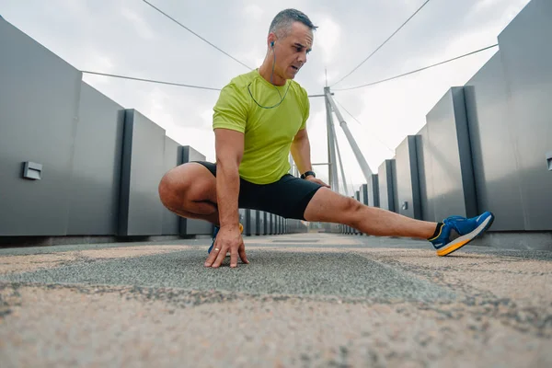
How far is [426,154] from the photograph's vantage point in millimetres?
2922

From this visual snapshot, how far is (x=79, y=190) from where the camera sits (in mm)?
2426

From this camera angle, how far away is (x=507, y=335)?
0.89ft

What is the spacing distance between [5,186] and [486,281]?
2.20m

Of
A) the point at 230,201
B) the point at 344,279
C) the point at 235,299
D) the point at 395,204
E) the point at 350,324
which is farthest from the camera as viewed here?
the point at 395,204

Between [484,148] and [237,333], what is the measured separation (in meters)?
2.11

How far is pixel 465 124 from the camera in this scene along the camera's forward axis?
84.2 inches

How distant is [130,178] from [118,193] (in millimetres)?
166

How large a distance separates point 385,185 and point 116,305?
180 inches

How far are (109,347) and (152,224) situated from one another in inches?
129

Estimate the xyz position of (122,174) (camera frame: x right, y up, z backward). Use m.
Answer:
(-1.41, 0.09, -3.00)

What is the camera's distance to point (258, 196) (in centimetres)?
117

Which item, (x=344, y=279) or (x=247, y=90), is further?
(x=247, y=90)

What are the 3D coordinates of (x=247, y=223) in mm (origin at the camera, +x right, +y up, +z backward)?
(-583, -812, -6789)

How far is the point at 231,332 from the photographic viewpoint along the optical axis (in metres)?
0.30

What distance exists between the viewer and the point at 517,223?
164 cm

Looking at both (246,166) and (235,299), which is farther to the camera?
(246,166)

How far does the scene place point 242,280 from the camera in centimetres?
58

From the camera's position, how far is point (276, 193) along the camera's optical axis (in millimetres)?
1126

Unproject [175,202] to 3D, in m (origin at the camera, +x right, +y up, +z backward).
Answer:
(-0.35, -0.06, -1.12)

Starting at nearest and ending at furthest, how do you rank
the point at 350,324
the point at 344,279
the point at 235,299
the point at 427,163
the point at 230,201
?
the point at 350,324, the point at 235,299, the point at 344,279, the point at 230,201, the point at 427,163

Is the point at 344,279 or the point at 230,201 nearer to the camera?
the point at 344,279

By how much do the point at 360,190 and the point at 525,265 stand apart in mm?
7156
